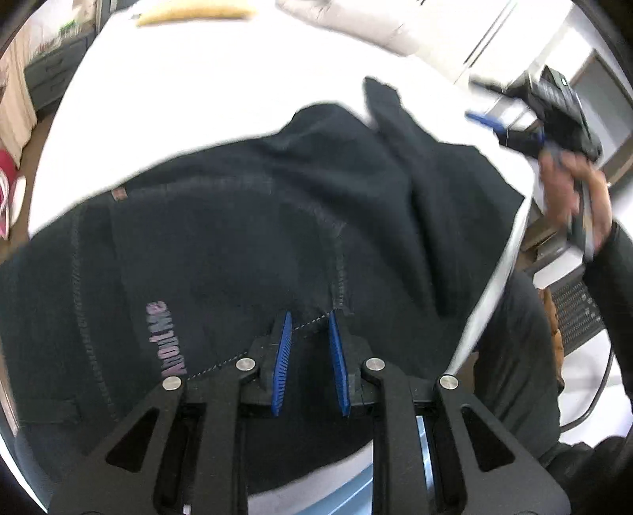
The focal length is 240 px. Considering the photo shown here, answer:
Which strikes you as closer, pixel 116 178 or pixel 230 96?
pixel 116 178

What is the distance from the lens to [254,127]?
26.4cm

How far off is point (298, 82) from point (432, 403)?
19.82 inches

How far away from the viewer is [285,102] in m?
0.318

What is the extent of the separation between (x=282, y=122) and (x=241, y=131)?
6.6 cm

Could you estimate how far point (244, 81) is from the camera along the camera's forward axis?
318mm

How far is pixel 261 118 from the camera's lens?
0.914 feet

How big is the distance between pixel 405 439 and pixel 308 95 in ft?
1.506

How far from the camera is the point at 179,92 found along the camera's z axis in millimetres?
257

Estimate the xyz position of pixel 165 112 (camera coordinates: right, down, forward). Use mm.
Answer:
(-189, -196, 231)

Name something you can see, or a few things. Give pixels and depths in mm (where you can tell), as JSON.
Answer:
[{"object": "black pants", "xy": [276, 237]}, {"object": "white table", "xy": [197, 99], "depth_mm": 261}]

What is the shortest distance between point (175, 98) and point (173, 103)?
0.018 m

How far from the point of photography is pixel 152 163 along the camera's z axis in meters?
0.196

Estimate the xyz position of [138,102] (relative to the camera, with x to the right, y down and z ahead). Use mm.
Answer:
(-245, -229, 225)

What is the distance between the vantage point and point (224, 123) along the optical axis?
253mm

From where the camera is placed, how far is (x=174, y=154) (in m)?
0.209
